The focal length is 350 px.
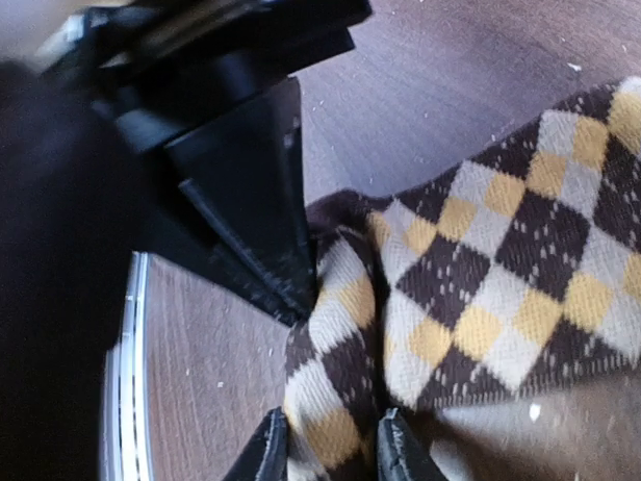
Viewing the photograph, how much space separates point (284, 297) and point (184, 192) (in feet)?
0.140

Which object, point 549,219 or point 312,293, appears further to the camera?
point 312,293

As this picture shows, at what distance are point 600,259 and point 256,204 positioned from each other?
0.085 metres

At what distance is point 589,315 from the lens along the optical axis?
6.6 centimetres

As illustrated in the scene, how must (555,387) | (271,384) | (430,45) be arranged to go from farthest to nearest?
(430,45), (271,384), (555,387)

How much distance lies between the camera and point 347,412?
0.278 ft

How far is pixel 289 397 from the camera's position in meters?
0.091

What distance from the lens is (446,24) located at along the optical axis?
0.152 m

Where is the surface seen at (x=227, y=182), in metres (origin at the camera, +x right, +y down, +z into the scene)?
(-0.019, -0.011, 0.068)

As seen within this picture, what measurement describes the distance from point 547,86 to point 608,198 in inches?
2.12

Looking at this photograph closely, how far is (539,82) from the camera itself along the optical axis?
0.104 meters

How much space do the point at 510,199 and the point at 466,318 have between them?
0.037 m

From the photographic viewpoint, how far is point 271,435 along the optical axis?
78 millimetres

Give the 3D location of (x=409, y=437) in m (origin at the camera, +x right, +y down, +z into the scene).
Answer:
(0.021, 0.047, 0.073)

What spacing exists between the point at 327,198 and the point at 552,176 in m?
0.087

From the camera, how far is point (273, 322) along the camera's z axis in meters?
0.147

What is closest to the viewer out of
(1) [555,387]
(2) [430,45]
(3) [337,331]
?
(1) [555,387]

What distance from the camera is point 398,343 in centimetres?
9.8

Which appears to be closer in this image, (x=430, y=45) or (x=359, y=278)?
(x=359, y=278)

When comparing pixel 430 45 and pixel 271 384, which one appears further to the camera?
pixel 430 45

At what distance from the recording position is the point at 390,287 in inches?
4.23

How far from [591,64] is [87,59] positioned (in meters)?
0.152

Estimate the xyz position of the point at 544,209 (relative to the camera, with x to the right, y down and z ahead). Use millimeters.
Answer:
(62, -8, 84)
